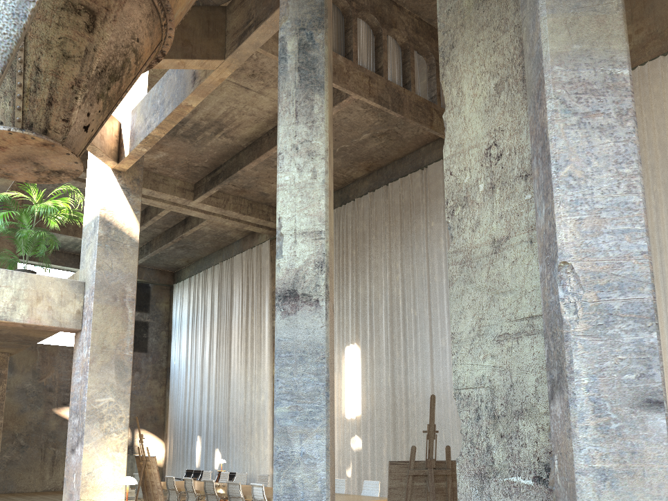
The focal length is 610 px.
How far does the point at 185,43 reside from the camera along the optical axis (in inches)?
268

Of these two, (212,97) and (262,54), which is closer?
(262,54)

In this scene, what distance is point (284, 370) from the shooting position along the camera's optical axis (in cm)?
350

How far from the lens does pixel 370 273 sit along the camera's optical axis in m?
16.8

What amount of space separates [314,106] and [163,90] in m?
4.67

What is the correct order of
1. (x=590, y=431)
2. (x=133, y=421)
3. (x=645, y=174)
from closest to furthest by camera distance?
1. (x=590, y=431)
2. (x=645, y=174)
3. (x=133, y=421)

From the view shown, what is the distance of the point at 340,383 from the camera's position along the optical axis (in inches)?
667

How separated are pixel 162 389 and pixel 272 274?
8953mm

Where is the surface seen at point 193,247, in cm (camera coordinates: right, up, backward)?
(-554, 10, -2419)

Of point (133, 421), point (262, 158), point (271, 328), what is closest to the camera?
point (262, 158)

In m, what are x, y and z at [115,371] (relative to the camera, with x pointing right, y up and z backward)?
(-3.06, -1.69, -8.39)

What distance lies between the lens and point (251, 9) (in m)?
6.47

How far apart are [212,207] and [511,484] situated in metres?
16.7

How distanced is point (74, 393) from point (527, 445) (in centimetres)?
726

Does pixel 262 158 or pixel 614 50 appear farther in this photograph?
pixel 262 158

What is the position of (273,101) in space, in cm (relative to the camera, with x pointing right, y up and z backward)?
(-138, 335, -1438)

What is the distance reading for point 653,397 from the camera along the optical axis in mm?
2038

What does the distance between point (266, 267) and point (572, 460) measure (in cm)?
1932

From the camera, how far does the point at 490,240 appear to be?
136 inches

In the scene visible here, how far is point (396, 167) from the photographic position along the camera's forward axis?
1711cm

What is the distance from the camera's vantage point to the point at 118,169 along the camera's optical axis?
9.21 metres

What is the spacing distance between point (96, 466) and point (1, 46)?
25.1 feet

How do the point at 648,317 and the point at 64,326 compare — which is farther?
the point at 64,326
